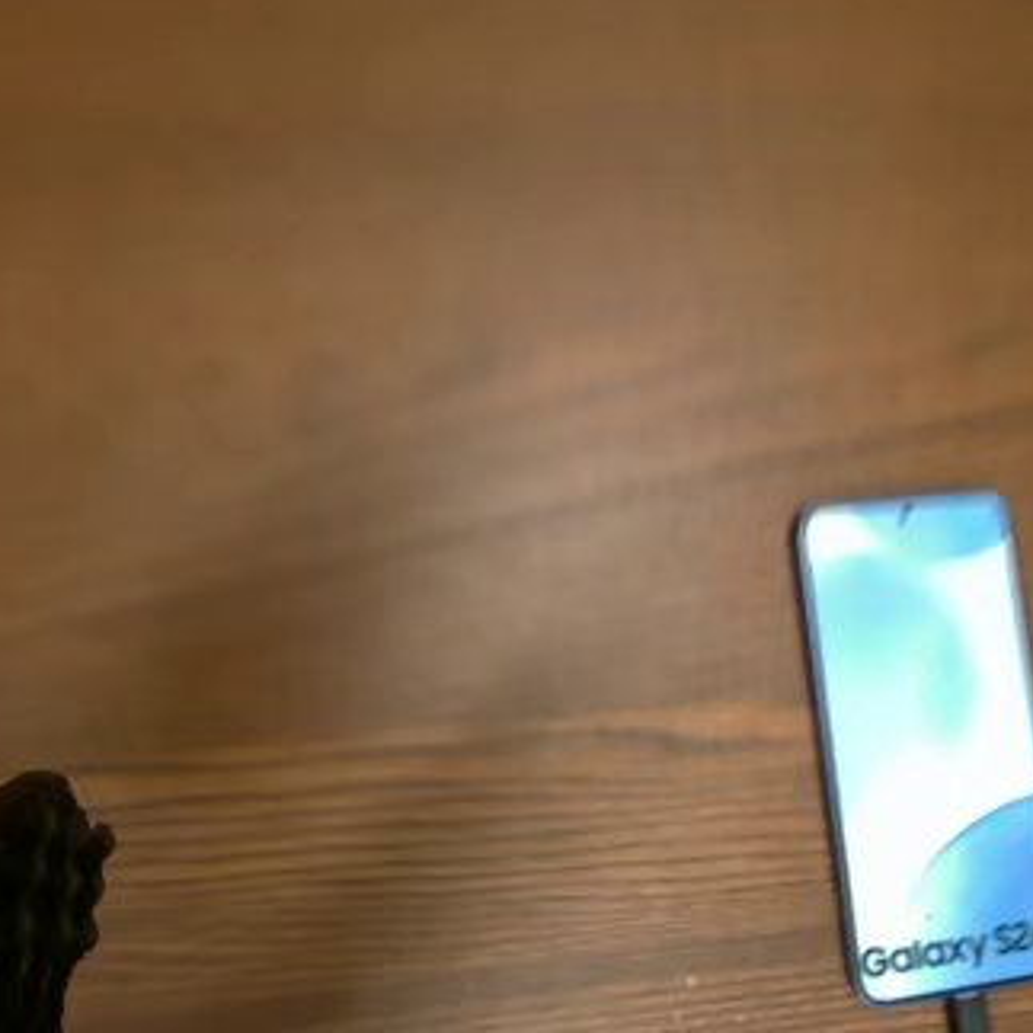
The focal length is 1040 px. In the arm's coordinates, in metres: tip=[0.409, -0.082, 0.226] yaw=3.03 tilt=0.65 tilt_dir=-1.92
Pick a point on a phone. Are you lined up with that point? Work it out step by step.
Phone: pixel (913, 583)
Spot straight below the gripper: (453, 692)
Gap right in the picture ≈ 0.150 m
Gap up in the picture ≈ 0.036 m
Picture right, in the arm's axes = (cos(yaw), sin(yaw)) = (cos(3.03), sin(3.03)) = (-0.994, 0.111)
Picture up, in the arm's axes = (-sin(yaw), cos(yaw)) = (-0.111, -0.994)
Move = gap right × picture right + gap up × picture up = 0.150 × (-0.994, 0.111) + 0.036 × (-0.111, -0.994) = (-0.153, -0.019) m
Goal = tip + move = (0.409, -0.082) + (-0.153, -0.019) = (0.256, -0.101) m
Distance to move = √((-0.153)² + (-0.019)²) = 0.154 m
Lined up (within 0.02 m)? 0.154 ≥ 0.02, so no
